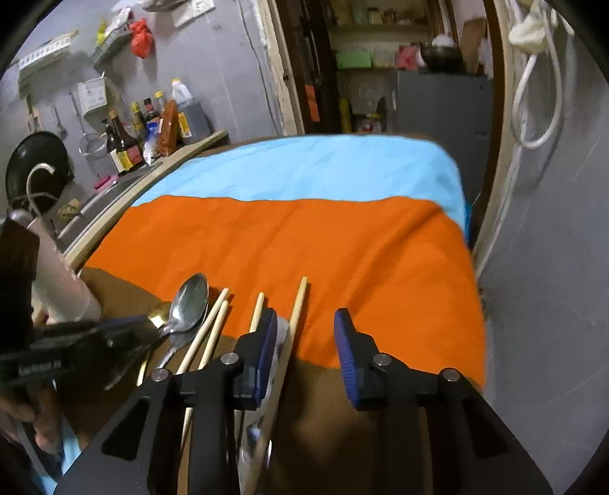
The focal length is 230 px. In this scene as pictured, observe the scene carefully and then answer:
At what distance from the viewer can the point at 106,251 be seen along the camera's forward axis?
0.27 meters

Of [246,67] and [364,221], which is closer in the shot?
[364,221]

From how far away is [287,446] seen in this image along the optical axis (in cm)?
8.8

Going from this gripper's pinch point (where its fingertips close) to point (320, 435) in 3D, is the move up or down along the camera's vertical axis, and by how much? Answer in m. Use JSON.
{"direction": "down", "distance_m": 0.053}

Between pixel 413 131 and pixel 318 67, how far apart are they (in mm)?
691

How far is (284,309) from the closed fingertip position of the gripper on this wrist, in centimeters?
2.6

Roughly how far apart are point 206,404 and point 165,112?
0.86 metres

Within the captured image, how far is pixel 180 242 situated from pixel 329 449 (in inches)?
9.21

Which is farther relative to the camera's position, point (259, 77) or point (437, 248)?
point (259, 77)

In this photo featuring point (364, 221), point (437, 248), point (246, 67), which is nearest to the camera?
point (437, 248)

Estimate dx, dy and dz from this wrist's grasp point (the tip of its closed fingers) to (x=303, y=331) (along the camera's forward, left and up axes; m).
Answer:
(0.009, 0.000, -0.011)

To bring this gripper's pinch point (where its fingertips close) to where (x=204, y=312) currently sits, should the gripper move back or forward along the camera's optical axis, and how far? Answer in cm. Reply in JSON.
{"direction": "forward", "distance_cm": 2.1}

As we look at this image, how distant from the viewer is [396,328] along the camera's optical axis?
129 millimetres

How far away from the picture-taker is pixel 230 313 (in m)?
0.15

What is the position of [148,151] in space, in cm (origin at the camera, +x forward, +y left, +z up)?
(63.2, 53.8, 36.1)

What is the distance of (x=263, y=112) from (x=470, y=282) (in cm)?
72.4

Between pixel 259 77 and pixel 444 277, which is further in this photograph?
pixel 259 77

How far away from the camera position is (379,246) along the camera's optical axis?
0.17 metres

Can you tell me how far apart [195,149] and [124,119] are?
1.952 ft

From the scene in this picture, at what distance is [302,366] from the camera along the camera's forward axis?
122 mm

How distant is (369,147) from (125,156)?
0.83 meters

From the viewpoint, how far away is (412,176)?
0.22m

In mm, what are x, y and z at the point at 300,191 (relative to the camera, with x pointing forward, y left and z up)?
(252, 2, 69)

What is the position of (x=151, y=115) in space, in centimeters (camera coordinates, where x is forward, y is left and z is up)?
(65.2, 58.7, 54.0)

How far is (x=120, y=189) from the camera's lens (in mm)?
661

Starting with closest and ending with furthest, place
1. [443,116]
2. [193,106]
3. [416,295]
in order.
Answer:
[416,295] → [193,106] → [443,116]

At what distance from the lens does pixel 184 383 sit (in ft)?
0.22
